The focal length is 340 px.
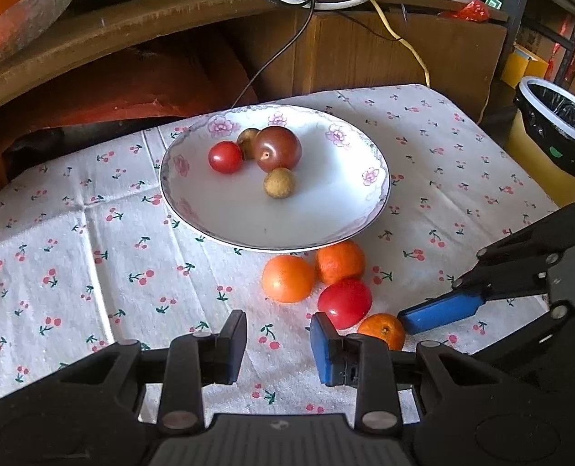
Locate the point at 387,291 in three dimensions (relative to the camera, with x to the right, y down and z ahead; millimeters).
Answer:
(72, 42, 235)

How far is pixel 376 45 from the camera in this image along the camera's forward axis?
1.217 ft

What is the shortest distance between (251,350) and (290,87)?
1.117 feet

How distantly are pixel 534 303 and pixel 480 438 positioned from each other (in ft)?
0.818

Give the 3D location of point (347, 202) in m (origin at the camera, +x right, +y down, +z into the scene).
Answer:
(0.049, -0.025, 0.274)

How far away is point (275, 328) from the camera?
0.212 meters

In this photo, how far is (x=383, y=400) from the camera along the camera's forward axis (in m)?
0.067

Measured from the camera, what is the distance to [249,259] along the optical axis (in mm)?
245

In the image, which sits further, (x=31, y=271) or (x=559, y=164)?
(x=559, y=164)

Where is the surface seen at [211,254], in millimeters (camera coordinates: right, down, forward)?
(-56, 16, 246)

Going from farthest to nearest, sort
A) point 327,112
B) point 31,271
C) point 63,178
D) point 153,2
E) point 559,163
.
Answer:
point 559,163, point 327,112, point 63,178, point 153,2, point 31,271

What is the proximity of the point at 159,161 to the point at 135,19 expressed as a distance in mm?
139

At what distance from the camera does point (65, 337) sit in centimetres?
18.7

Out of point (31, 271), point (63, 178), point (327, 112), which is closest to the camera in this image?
point (31, 271)

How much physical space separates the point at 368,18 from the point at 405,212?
242 millimetres

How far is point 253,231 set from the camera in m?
0.249

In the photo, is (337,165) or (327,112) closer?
(337,165)

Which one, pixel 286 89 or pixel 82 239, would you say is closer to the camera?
pixel 82 239

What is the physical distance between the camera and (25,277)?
0.694 ft

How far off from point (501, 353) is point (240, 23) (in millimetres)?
546

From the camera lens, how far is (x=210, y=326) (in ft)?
0.684

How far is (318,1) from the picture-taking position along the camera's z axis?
0.916 feet

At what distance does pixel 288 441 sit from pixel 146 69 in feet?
1.287
